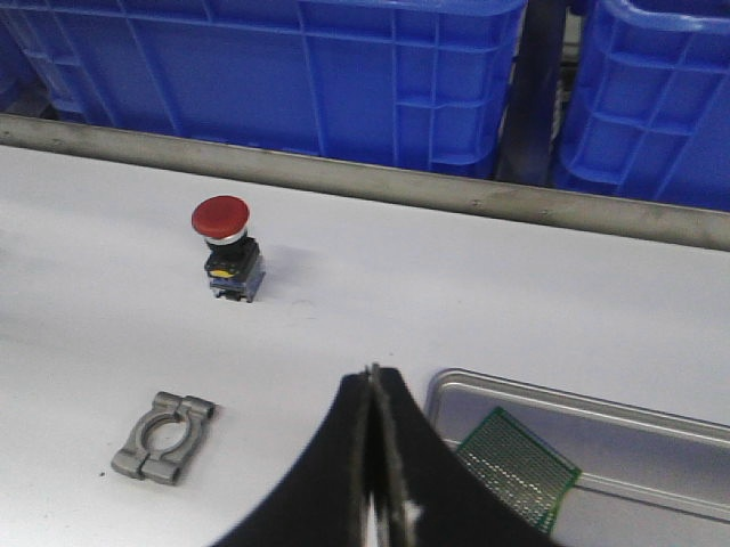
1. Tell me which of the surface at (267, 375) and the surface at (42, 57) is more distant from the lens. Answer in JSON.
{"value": "surface at (42, 57)"}
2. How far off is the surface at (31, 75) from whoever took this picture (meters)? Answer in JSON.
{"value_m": 0.571}
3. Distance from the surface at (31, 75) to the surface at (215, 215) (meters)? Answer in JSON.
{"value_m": 0.342}
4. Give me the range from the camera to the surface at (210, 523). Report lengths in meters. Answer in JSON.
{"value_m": 0.317}
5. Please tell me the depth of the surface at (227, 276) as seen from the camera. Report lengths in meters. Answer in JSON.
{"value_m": 0.396}
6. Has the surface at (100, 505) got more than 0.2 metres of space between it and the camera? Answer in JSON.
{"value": true}
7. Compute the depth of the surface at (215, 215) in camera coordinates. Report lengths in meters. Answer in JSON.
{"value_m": 0.376}
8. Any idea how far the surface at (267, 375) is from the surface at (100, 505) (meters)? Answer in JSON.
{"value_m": 0.120}
